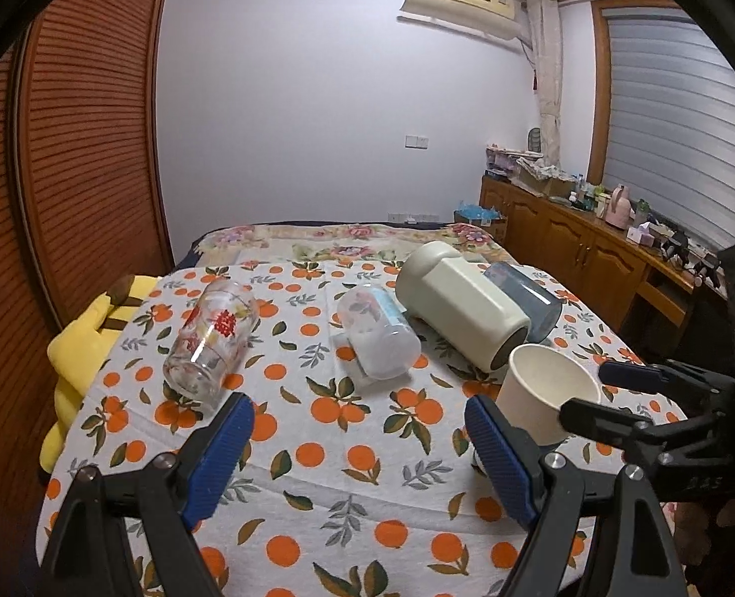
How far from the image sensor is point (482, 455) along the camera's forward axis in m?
0.091

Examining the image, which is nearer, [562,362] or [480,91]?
[562,362]

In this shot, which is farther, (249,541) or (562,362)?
(562,362)

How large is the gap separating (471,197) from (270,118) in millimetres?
1620

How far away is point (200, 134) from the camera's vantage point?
165.2 cm

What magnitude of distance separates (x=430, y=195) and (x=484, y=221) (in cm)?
52.3

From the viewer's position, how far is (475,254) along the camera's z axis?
126.4 centimetres

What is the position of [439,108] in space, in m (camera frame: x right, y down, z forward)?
(0.524, -1.377, 1.886)

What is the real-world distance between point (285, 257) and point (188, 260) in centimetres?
38.5

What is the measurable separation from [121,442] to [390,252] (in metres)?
1.126

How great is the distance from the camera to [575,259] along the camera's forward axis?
4.535ft

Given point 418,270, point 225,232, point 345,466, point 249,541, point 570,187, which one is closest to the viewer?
point 249,541

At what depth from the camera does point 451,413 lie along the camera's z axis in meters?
0.240

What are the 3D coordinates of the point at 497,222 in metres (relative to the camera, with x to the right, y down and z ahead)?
(0.880, -0.521, 1.917)

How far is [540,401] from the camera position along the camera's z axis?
139 mm

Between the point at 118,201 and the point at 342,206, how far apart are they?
5.303 ft

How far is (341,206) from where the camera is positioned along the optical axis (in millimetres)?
2161

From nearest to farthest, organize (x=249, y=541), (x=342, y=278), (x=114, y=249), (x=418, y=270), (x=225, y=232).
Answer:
(x=249, y=541) < (x=418, y=270) < (x=342, y=278) < (x=114, y=249) < (x=225, y=232)

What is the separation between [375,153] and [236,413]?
7.159 feet

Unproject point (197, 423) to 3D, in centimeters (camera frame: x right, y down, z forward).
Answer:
(-13.6, 9.8, 20.5)

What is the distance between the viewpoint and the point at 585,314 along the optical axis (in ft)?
1.327

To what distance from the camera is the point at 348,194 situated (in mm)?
2126

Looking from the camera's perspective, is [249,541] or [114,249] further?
[114,249]
